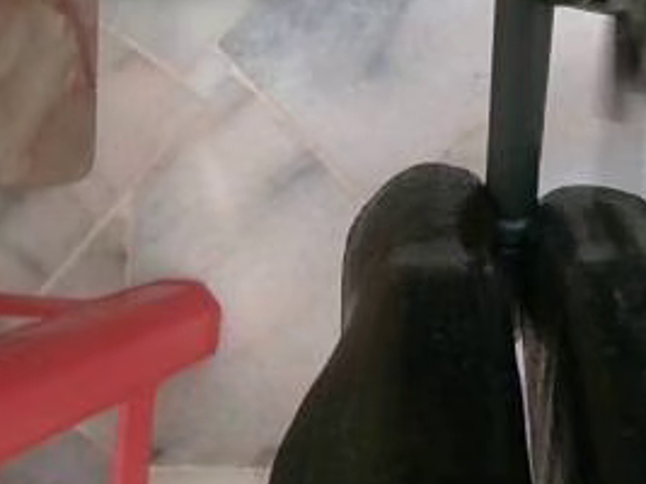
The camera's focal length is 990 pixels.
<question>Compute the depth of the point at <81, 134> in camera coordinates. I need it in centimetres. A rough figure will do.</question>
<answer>The point at <81, 134> sits about 63 centimetres away.</answer>
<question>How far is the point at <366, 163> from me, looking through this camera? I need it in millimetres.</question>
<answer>That's 829 millimetres.</answer>
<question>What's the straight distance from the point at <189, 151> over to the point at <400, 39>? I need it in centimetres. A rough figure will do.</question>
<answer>roughly 21 centimetres</answer>
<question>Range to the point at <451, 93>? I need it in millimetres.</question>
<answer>Its depth is about 799 millimetres.</answer>
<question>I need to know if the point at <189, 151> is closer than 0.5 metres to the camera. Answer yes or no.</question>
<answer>no</answer>
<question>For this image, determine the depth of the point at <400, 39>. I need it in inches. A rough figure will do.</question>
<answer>32 inches.</answer>
